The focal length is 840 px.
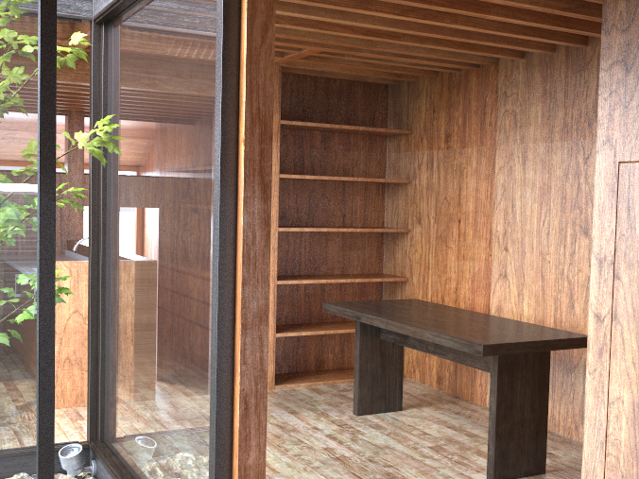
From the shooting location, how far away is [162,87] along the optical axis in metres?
3.62

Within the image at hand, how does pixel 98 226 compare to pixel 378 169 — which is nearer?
pixel 98 226

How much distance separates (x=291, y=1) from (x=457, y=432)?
2.65m

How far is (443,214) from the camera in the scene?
6051mm

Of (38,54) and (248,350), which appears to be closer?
(38,54)

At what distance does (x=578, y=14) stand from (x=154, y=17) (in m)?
1.98

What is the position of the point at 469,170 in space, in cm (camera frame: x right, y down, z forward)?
(104, -48, 577)

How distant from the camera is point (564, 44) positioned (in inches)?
186

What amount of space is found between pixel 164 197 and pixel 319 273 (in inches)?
122

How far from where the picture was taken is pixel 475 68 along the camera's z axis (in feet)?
18.6

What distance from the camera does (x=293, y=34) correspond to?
15.9 ft

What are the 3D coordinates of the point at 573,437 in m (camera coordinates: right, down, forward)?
(1.50, 1.17, 4.84)

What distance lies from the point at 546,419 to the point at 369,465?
944mm

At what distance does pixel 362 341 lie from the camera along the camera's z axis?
529cm

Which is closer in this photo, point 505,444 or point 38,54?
point 38,54

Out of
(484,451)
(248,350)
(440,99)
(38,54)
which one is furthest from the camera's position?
(440,99)

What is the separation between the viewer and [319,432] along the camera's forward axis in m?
4.93

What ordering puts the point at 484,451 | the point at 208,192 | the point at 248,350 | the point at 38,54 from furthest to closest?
1. the point at 484,451
2. the point at 208,192
3. the point at 248,350
4. the point at 38,54

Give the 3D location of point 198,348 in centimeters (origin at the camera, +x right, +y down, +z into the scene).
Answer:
(-45, 41, 318)

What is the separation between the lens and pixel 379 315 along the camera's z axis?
4.79 m

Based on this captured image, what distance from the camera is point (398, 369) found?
17.8 ft

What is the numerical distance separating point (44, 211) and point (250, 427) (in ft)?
3.11

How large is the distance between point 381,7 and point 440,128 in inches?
81.5
